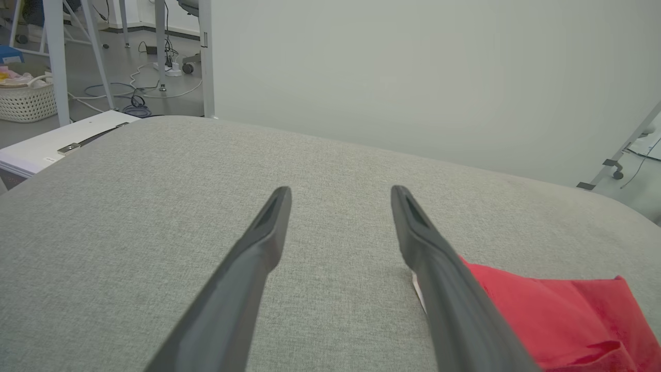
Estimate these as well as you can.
Give the depth of the red cloth at (558, 310) relative to the camera.
1. 19.1 inches 2. 8.9 inches

2.

Give the depth of pixel (430, 255) relative to the camera.
1. 6.3 inches 2. 2.9 inches 3. 1.4 inches

2.

Give the depth of pixel (83, 149) relative to the camera.
1. 13.1 inches 2. 6.2 inches 3. 27.8 inches 4. 59.0 inches

1.

